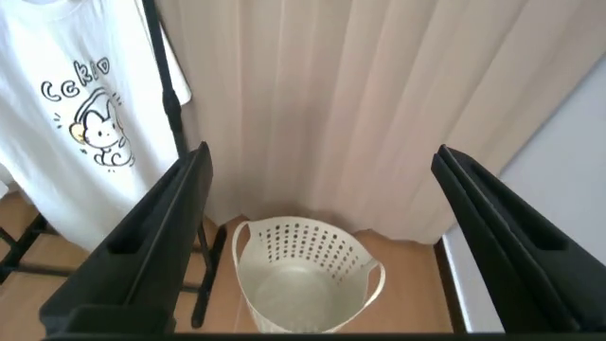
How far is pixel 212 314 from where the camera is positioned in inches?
40.55

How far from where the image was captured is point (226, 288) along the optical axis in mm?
1094

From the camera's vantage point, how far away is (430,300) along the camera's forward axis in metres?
1.151

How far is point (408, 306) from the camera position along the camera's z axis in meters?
1.128

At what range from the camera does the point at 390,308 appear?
3.658 ft

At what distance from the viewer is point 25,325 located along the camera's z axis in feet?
3.181

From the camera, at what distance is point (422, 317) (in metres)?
1.104

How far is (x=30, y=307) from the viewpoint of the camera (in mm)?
1004
